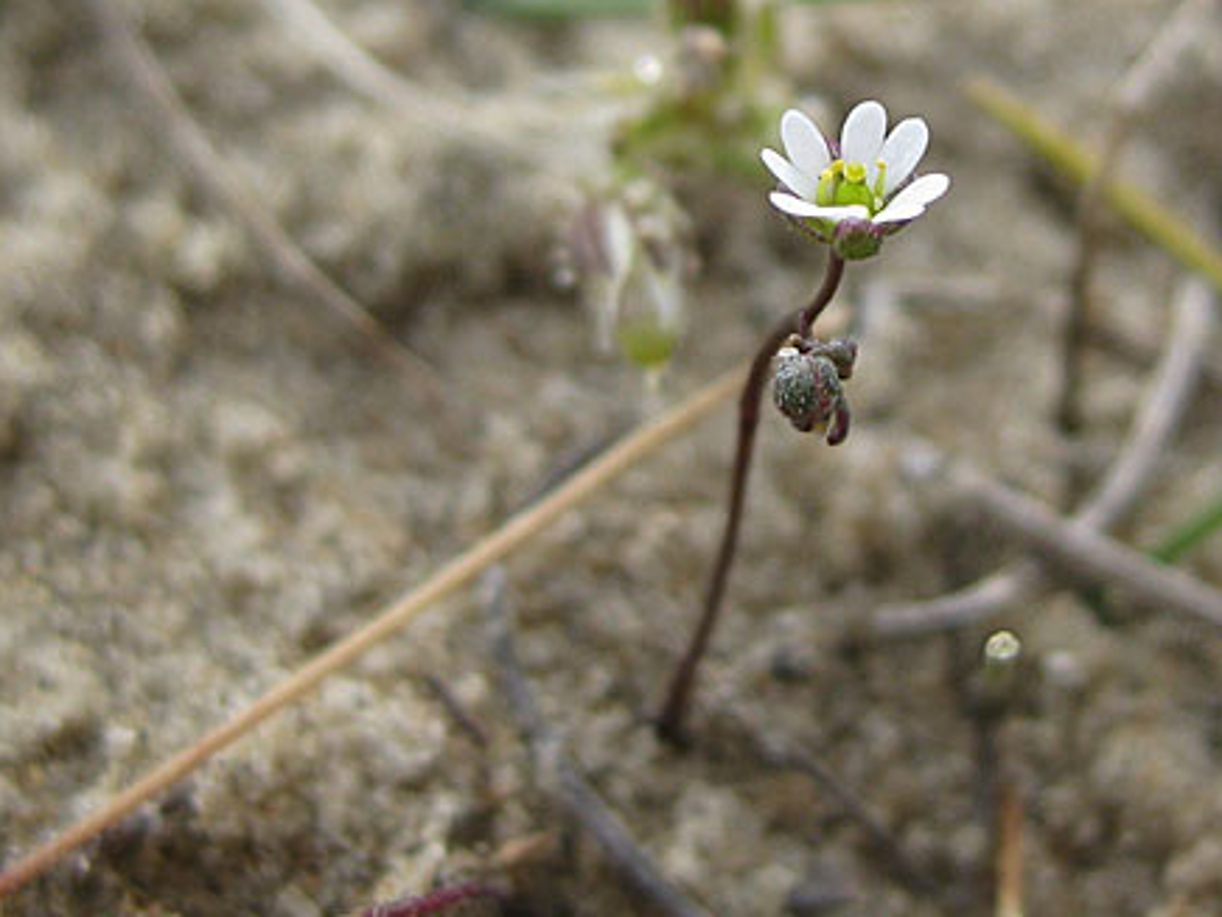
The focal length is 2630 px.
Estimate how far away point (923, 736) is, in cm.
7.9
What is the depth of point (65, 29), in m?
0.087
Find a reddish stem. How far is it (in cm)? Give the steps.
Position in the image: (735, 500)
Endpoints: (668, 741), (828, 253)
Apparent span = sqrt((828 - 668)**2 + (741 - 253)**2) = 514 px
Real span ~ 1.5 cm
Distance from the camera = focal length * real span / apparent span = 2630 * 1.5 / 514 = 7.7 cm
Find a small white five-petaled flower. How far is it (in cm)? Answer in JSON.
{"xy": [853, 178], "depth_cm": 6.9}
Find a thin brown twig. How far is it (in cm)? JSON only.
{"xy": [301, 682], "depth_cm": 7.4}
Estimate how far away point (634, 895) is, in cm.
7.5
